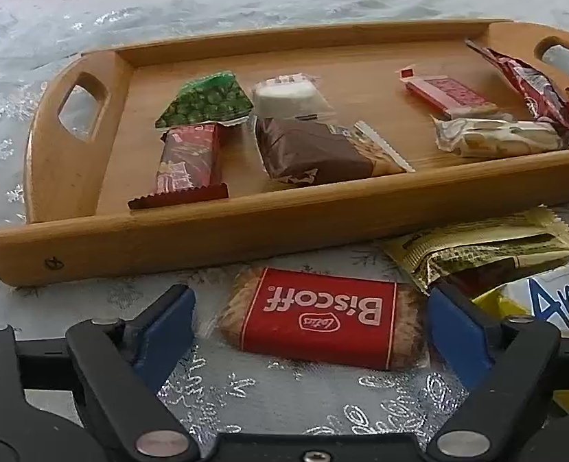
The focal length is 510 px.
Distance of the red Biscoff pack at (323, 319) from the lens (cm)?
approximately 15.7 centimeters

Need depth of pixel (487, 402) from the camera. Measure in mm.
approximately 70 millimeters

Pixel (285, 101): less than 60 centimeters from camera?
yep

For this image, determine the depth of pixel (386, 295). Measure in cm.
approximately 16.4 centimeters

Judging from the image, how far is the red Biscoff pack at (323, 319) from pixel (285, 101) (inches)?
approximately 5.6 inches

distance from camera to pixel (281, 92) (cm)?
approximately 26.8 centimeters

